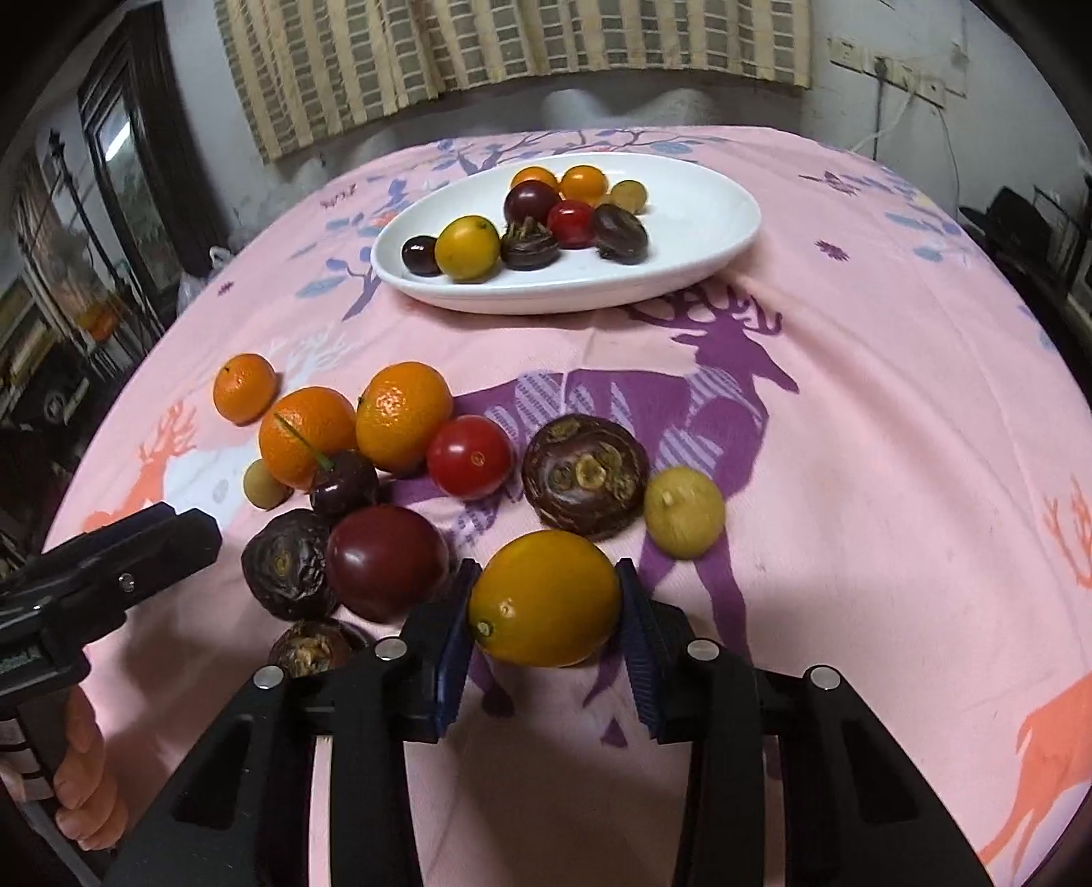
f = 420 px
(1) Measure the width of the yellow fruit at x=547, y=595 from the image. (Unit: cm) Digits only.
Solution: 3.8
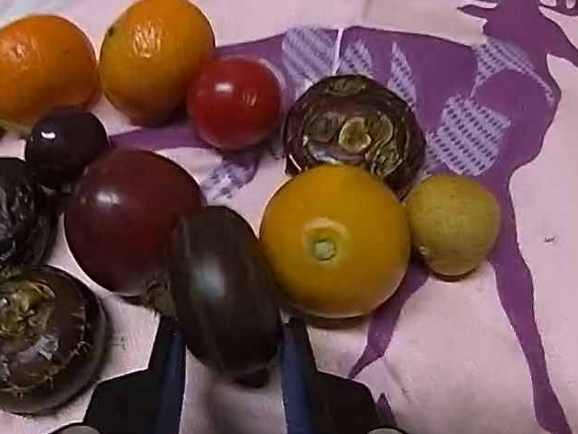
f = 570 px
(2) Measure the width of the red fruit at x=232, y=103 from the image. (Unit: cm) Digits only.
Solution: 2.8
